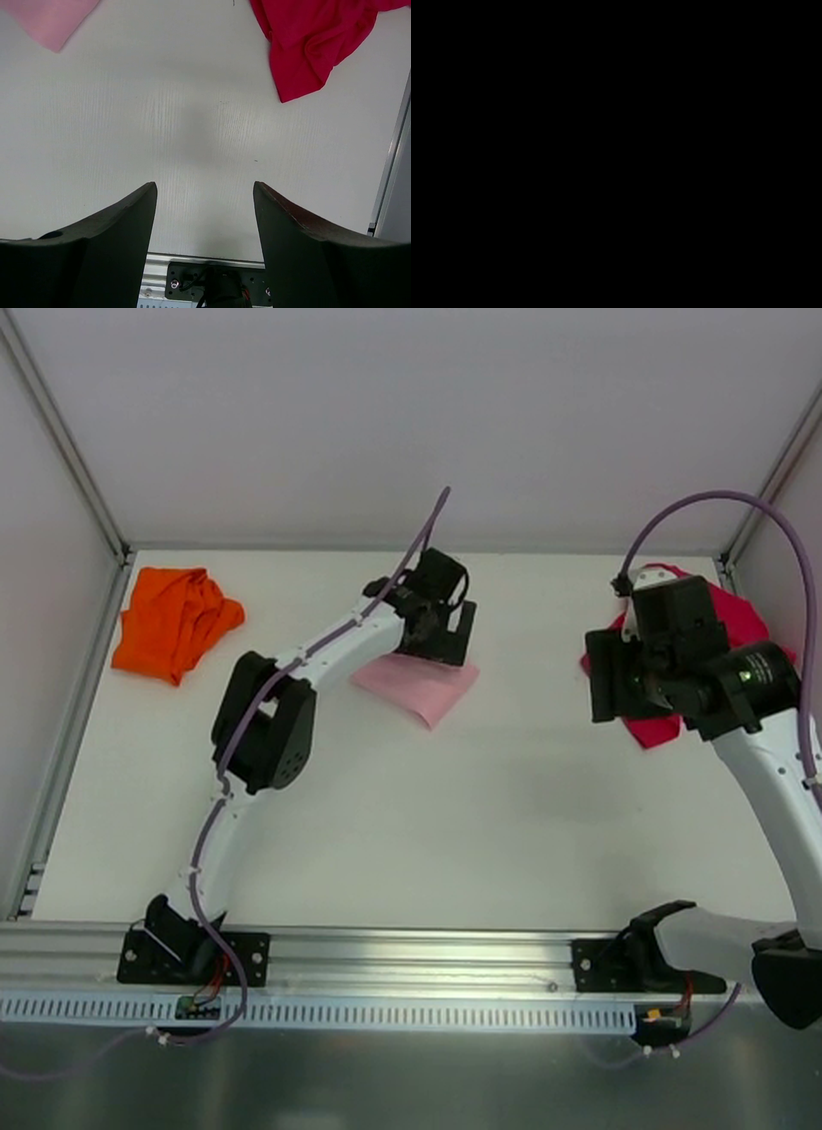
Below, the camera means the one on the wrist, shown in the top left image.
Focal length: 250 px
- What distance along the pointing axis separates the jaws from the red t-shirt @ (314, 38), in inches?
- Approximately 10.7 inches.
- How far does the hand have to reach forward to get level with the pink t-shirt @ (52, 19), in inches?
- Roughly 11.2 inches ahead of the tips.
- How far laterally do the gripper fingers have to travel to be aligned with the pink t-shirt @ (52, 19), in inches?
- 8.4 inches to the left.
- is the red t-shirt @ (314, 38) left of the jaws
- Nope.
